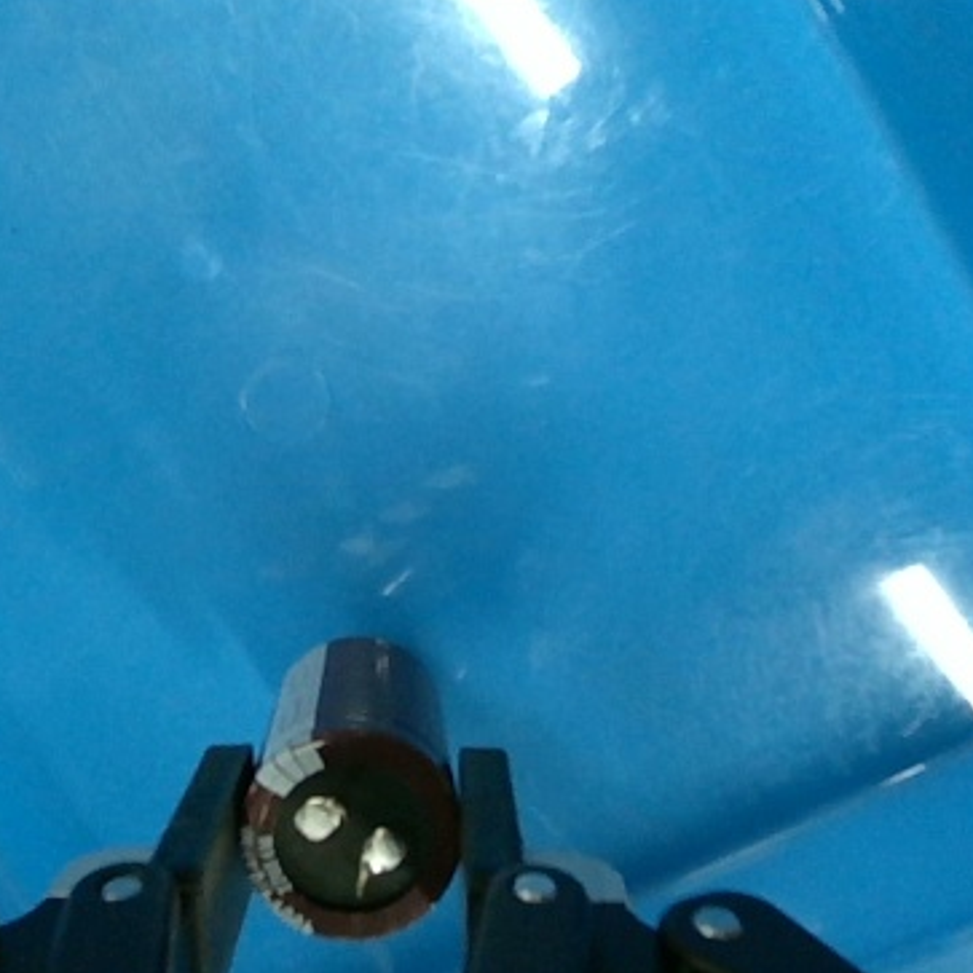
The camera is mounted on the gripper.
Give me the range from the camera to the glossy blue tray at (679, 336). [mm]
177
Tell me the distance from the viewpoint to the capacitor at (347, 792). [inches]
5.5
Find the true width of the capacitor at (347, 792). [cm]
2.9
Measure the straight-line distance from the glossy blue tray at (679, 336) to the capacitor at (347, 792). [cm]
9.3
